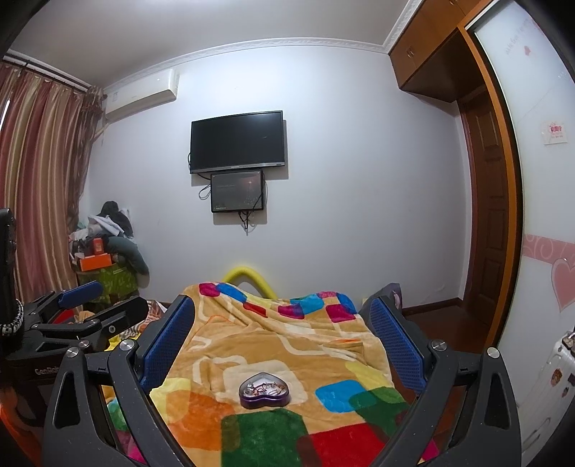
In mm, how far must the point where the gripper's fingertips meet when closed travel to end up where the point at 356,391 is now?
419

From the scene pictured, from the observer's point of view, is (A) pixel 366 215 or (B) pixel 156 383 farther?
(A) pixel 366 215

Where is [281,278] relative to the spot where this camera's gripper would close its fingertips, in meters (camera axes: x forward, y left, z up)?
(1.575, -0.013, -0.279)

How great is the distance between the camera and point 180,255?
1721 millimetres

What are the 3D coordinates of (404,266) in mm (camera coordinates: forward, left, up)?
(1652, -1046, -243)

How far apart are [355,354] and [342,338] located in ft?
0.392

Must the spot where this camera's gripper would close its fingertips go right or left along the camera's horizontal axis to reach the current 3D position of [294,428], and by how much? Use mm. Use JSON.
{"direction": "right", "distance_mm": 25}

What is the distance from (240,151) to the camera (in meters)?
1.524

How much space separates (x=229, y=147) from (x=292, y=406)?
159.6 cm

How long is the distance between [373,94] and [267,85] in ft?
2.948

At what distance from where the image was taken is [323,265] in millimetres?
1677

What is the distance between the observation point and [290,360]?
0.510m

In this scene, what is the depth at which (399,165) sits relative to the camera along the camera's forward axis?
1.549m

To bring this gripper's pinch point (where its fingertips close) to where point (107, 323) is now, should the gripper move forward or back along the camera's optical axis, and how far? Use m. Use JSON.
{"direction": "back", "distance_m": 0.031}

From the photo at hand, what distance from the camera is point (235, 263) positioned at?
5.596ft

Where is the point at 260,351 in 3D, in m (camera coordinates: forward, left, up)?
(0.537, 0.052, -0.303)

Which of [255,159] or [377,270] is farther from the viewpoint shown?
[377,270]

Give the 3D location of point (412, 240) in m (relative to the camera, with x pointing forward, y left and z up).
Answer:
(1.621, -1.099, -0.026)

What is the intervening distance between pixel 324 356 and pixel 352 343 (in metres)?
0.153

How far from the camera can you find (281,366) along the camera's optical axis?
1.619 ft

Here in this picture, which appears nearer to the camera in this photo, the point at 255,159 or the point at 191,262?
the point at 255,159

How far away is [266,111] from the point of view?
1.476 meters

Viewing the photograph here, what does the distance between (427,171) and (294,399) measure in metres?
1.922

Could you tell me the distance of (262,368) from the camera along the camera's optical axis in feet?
1.594

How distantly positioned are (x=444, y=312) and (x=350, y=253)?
1180 mm
